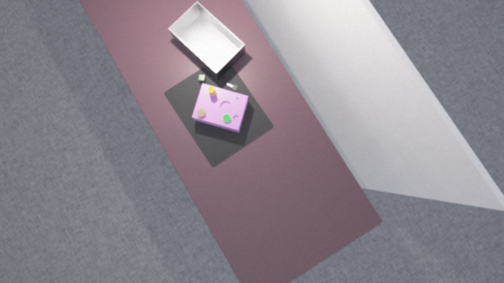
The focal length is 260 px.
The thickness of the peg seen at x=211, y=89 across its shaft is 3cm.
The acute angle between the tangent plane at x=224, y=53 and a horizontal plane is 0 deg.
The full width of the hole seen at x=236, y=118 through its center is 2cm.
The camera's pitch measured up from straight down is 6 deg.
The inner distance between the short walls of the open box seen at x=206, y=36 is 25cm.
